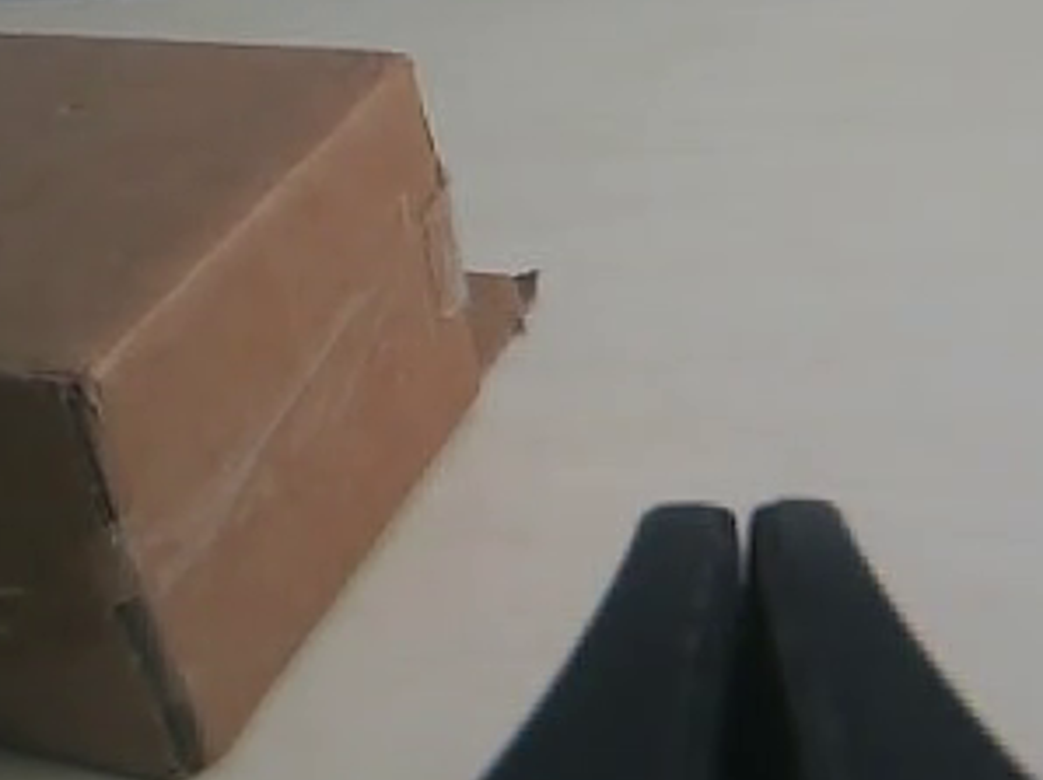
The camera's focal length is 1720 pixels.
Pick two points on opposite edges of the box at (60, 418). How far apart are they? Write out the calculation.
Real size ≈ 16.8 cm
Edge pixels: (44, 752), (80, 39)
Size in pixels = √((80 − 44)² + (752 − 39)²) = 714 px
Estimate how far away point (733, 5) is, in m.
0.66
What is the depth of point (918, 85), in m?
0.59
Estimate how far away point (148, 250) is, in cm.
34.5
